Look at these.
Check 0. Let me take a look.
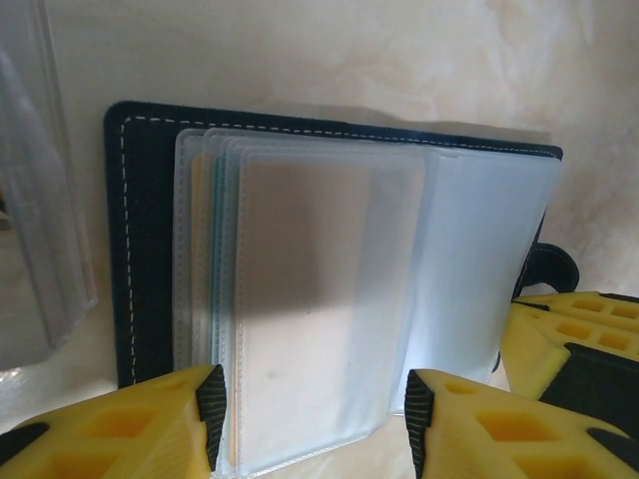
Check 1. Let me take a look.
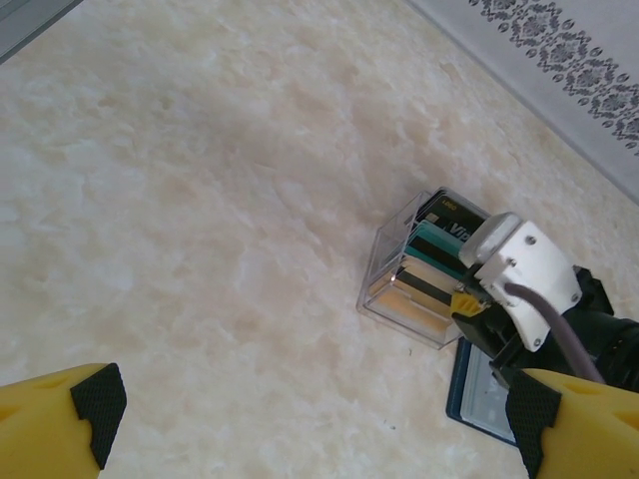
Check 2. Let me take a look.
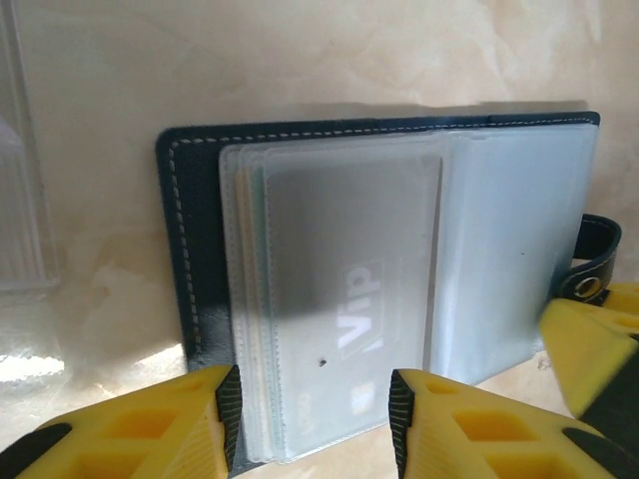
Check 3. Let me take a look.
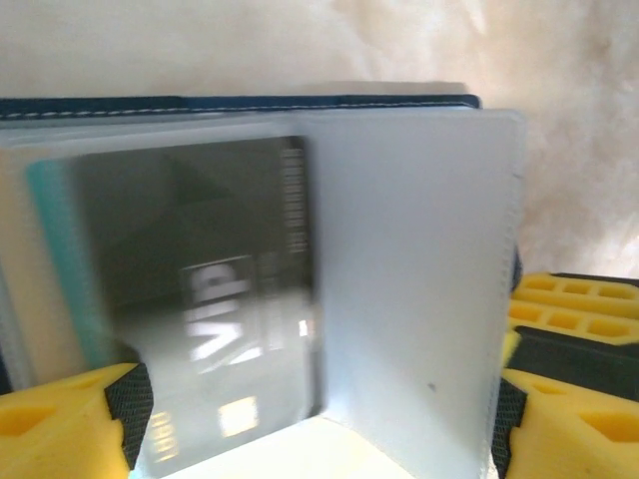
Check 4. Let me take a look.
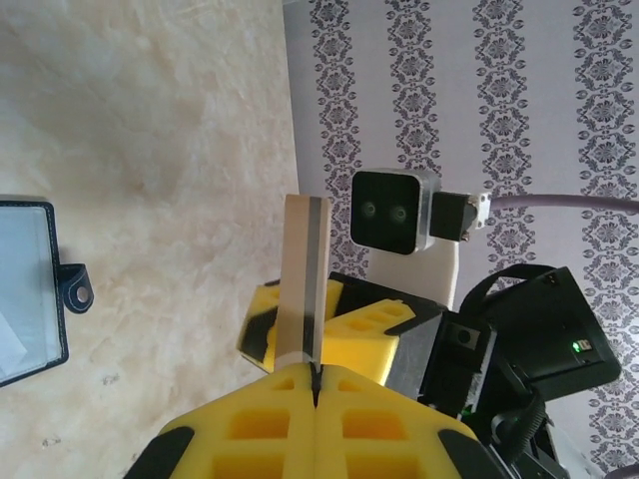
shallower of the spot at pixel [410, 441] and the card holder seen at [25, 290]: the spot at pixel [410, 441]
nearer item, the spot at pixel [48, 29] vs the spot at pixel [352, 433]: the spot at pixel [352, 433]
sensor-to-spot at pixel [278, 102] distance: 62.6cm
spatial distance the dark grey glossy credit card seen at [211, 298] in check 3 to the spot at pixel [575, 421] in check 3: 8.2cm
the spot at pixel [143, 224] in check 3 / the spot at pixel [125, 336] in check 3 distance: 2.8cm
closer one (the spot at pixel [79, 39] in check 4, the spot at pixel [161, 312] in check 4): the spot at pixel [79, 39] in check 4
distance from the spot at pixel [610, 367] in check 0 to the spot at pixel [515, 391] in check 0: 3.6cm
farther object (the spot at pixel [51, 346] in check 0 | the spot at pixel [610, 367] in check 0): the spot at pixel [610, 367] in check 0
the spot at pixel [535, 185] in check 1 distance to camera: 56.3cm
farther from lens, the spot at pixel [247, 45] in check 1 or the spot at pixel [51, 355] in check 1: the spot at pixel [247, 45] in check 1
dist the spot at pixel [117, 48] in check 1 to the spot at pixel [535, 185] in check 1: 55.0cm
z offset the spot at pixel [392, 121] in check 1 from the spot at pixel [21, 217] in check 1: 19.5cm
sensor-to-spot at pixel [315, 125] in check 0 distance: 10.3cm
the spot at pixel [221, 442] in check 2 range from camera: 7.8cm
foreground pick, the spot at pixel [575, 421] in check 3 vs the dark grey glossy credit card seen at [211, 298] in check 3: the spot at pixel [575, 421] in check 3
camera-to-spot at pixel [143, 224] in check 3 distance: 9.1cm
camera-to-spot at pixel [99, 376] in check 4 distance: 27.9cm
